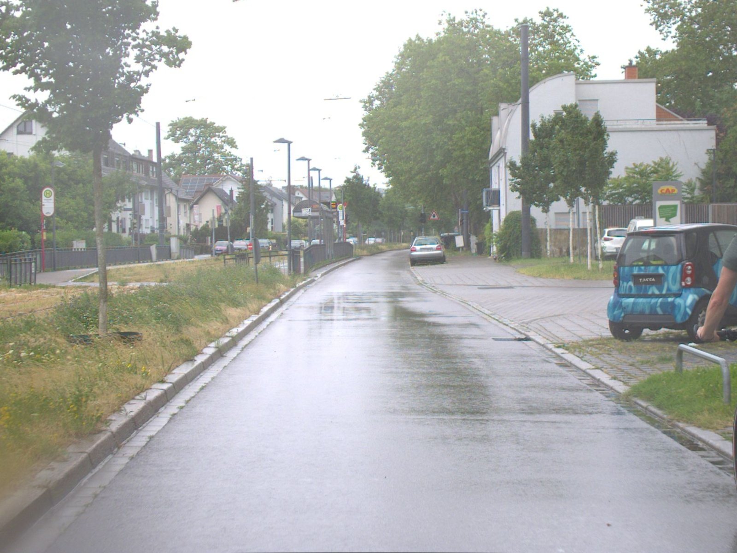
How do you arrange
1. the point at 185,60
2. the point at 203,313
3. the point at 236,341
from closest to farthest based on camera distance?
the point at 185,60, the point at 236,341, the point at 203,313

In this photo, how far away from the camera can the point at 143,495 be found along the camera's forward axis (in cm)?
915

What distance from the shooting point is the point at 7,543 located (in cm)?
720

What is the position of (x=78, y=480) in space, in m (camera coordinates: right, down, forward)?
(-1.68, 1.18, 9.17)

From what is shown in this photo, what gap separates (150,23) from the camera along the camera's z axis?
1761 centimetres

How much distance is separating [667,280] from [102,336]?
25.0 feet

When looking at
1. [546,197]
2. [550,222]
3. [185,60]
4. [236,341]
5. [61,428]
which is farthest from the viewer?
[550,222]

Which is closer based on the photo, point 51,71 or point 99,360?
point 99,360

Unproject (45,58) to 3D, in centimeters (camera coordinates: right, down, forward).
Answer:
(-356, -238, 1734)

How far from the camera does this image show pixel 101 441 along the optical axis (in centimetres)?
1057

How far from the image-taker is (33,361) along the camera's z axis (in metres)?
15.8

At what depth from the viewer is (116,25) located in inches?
680

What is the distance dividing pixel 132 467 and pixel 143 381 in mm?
3871

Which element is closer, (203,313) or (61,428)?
(61,428)

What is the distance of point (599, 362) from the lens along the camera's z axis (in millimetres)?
18255

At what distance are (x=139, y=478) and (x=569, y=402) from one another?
5722 mm

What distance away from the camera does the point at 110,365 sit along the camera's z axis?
14647 millimetres

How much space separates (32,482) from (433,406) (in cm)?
575

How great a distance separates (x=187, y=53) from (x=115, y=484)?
858 centimetres

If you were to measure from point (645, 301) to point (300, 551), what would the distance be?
14029 mm

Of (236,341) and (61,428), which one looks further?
(236,341)

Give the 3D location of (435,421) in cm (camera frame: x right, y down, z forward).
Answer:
(54, 117, 1278)

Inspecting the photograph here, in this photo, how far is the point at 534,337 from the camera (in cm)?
2270
